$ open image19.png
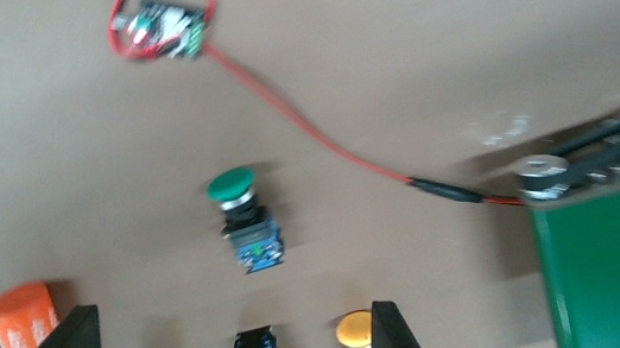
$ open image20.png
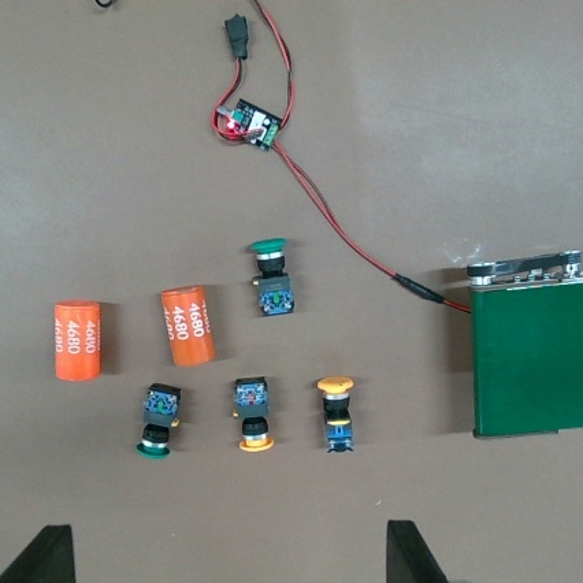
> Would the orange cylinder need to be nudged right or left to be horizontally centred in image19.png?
right
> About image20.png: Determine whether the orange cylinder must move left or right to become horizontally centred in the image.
right
